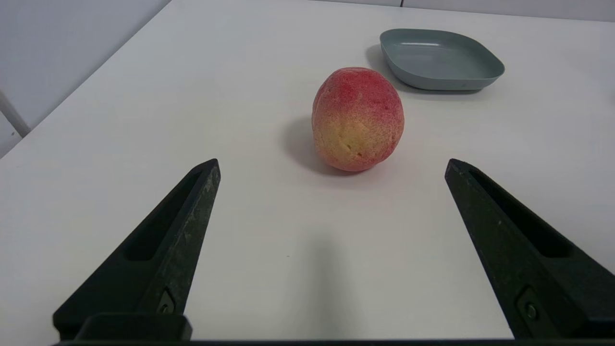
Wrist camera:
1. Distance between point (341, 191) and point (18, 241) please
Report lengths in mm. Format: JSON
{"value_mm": 213}
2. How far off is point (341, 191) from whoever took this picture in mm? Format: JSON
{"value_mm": 235}
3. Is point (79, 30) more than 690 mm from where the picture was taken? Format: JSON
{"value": false}
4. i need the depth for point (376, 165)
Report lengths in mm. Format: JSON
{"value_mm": 258}
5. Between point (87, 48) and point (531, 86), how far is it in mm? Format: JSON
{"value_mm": 511}
